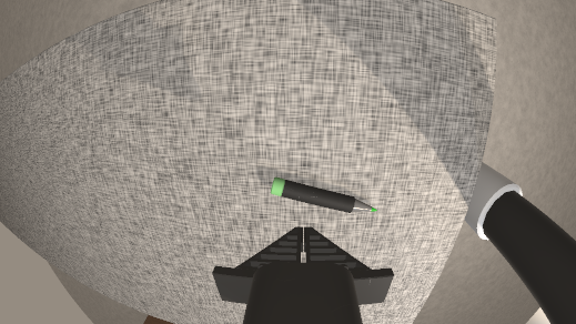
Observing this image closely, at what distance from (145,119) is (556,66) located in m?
2.232

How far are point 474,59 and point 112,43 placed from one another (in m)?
0.409

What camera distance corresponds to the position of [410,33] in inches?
6.90

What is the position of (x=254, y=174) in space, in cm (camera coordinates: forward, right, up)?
(24.2, -3.5, -1.3)

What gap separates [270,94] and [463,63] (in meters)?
0.202

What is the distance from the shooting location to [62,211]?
0.321m

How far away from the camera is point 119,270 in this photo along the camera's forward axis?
35.1 cm

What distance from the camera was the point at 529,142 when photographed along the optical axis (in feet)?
3.258

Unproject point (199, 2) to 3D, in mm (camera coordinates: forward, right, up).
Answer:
(182, -91, 154)

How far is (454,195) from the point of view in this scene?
23.0cm

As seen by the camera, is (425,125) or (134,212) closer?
(425,125)

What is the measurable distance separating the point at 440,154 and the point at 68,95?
0.499 meters

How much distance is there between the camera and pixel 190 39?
0.644 ft

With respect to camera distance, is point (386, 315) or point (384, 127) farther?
point (386, 315)

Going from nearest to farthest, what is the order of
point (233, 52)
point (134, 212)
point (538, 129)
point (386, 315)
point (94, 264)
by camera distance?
point (233, 52) → point (134, 212) → point (386, 315) → point (94, 264) → point (538, 129)

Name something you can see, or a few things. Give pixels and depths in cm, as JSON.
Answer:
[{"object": "marker", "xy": [317, 196], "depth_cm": 22.5}]

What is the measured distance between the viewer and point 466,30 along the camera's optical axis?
163mm

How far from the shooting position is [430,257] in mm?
268
